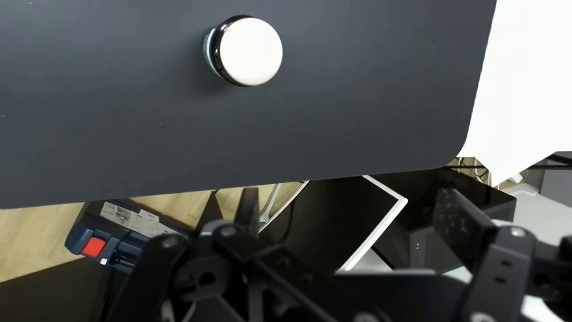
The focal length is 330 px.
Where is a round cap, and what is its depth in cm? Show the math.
Pixel: (251, 44)
Opposite edges: (248, 17), (253, 85)
Span in the image = √((253 − 248)² + (85 − 17)²) = 68 px
Physical span ≈ 5.5 cm
Distance = focal length × physical span / span in the image = 330 × 5.5 / 68 = 26.7 cm
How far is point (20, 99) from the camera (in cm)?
33.3
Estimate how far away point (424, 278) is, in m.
0.094
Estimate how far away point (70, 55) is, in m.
0.334
